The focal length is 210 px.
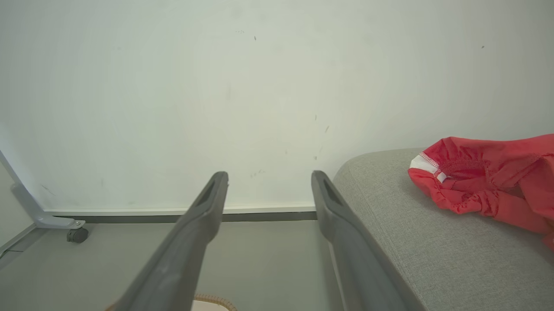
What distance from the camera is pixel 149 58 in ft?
1.778

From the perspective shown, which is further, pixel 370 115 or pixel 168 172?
pixel 168 172

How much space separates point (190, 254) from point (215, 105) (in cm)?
56.0

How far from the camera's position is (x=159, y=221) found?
0.792m

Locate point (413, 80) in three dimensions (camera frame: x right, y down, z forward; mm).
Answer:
(349, -188, 524)

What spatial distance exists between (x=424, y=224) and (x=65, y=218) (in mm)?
1091

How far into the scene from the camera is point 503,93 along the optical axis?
0.516m

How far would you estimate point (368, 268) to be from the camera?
0.060 m

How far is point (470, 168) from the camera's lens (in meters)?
0.279

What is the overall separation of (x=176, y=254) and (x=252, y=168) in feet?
1.968

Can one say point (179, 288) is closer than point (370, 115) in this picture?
Yes

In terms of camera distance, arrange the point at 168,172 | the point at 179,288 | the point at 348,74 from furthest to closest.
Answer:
1. the point at 168,172
2. the point at 348,74
3. the point at 179,288

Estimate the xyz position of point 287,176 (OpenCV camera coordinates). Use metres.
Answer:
(0.037, 0.069, 0.671)

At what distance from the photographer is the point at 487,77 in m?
0.505

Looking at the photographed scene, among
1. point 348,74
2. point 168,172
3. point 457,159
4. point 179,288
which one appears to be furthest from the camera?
point 168,172

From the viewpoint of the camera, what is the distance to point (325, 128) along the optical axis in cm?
59.4

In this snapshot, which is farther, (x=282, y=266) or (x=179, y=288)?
(x=282, y=266)

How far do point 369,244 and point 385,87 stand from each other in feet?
1.867

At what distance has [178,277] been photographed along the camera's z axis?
0.062m

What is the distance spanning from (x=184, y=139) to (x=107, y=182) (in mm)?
356

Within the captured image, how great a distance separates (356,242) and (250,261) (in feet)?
2.067

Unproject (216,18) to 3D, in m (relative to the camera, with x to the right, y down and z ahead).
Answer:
(-0.140, -0.324, 0.492)

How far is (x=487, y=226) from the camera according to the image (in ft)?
0.809
